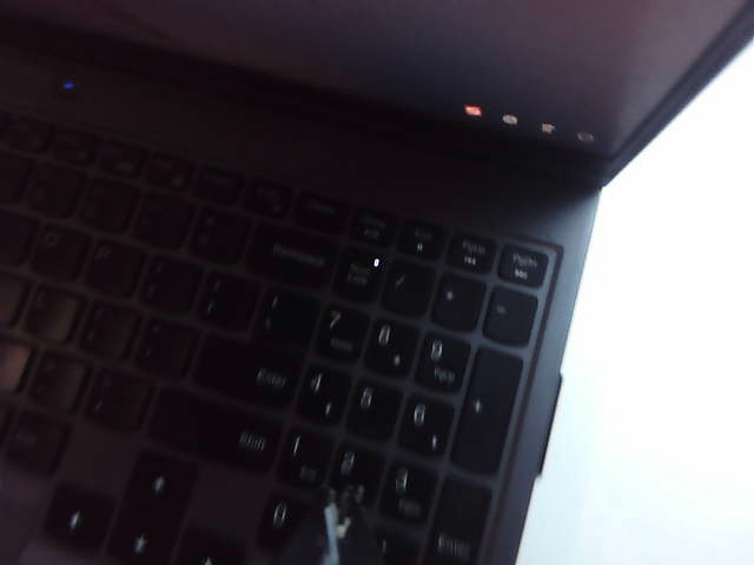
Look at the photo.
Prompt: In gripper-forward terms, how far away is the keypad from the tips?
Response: 2.1 in

